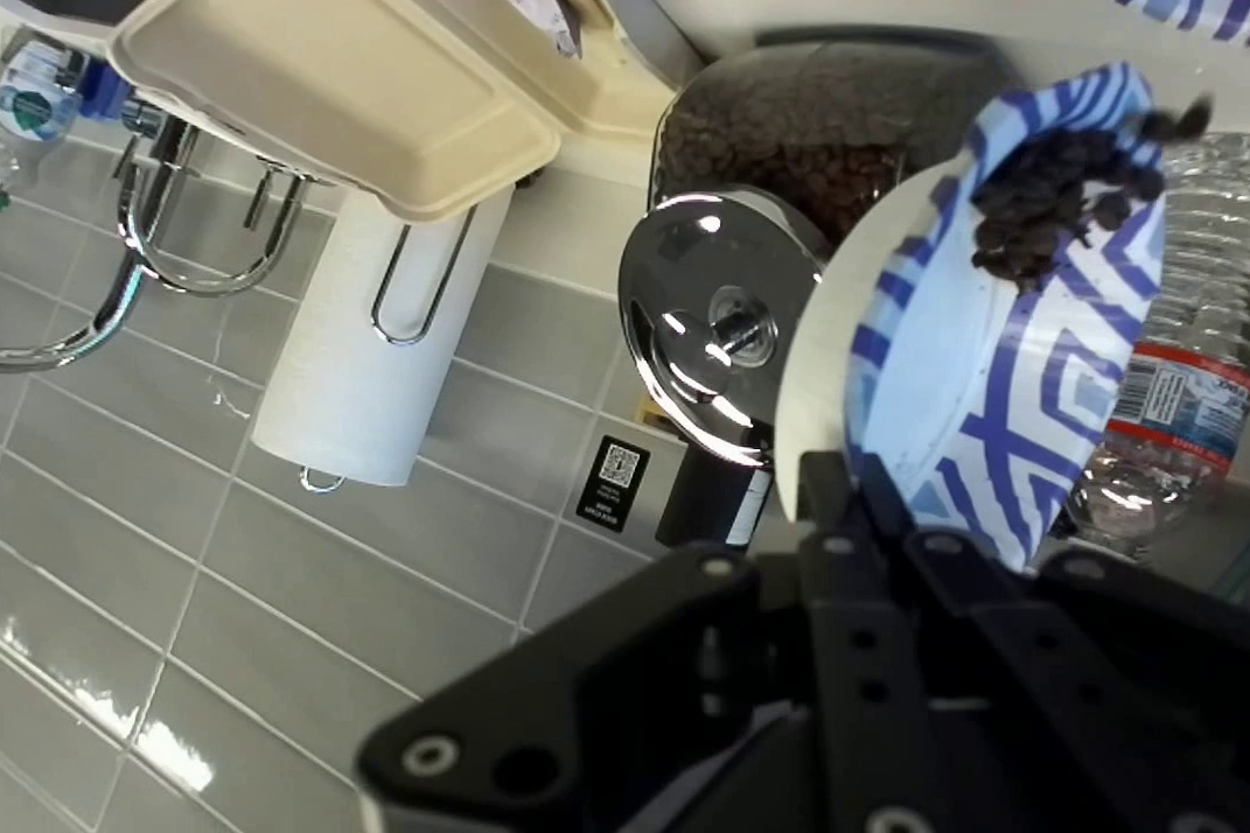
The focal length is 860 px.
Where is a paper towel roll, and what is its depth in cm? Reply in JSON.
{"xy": [356, 379], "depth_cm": 70.3}
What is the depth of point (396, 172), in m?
0.647
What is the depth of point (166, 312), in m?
0.999
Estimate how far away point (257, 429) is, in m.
0.709
